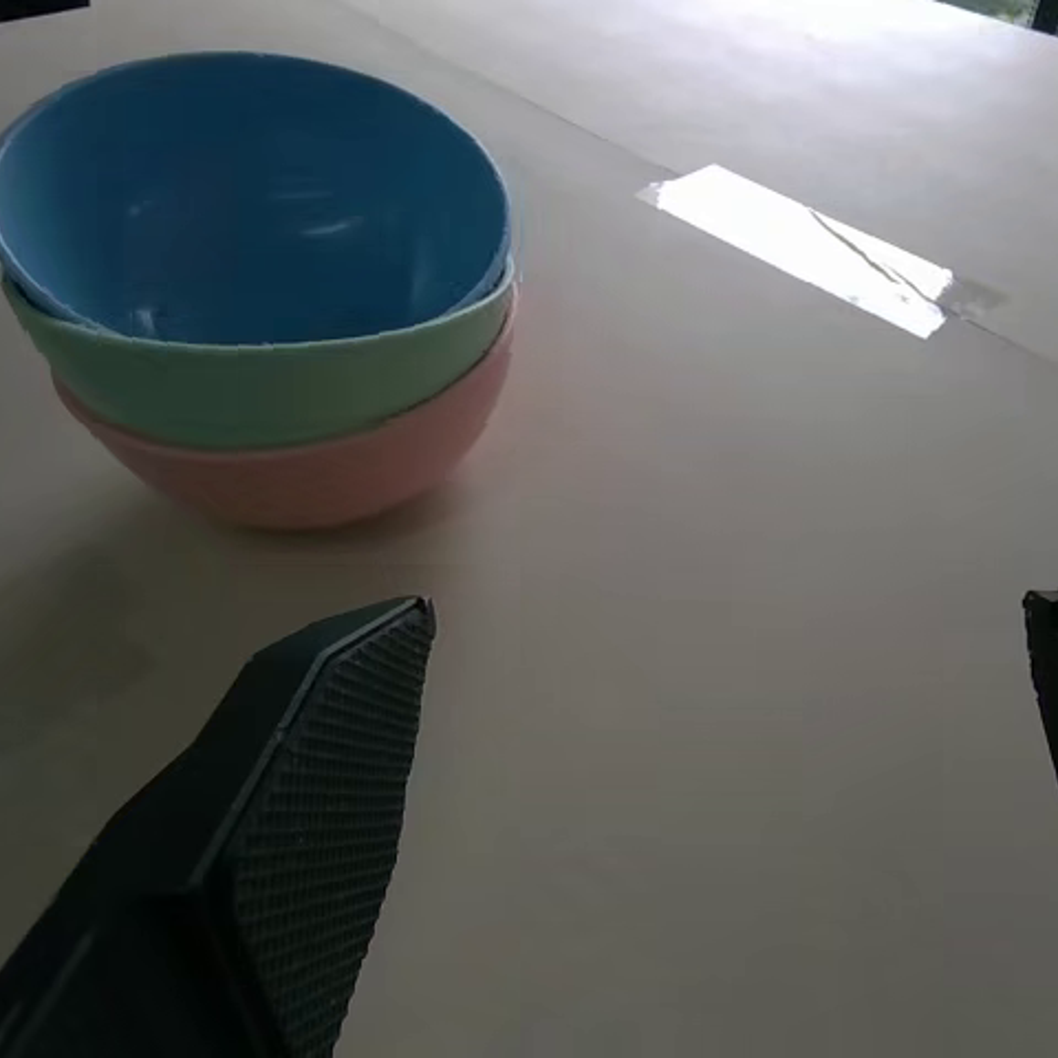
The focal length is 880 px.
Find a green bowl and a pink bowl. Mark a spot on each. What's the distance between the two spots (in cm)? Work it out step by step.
Green bowl: at (265, 380), depth: about 19.9 cm
Pink bowl: at (309, 474), depth: about 22.4 cm
Offset in the image plane: about 2.0 cm
Depth offset = 22.4 - 19.9 = 2.5 cm
Straight-line distance = sqrt(offset in the image plane^2 + depth offset^2) = sqrt(2.0^2 + 2.5^2) = 3.2 cm
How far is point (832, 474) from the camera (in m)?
0.304
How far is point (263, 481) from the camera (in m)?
0.223
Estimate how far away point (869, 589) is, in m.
0.267
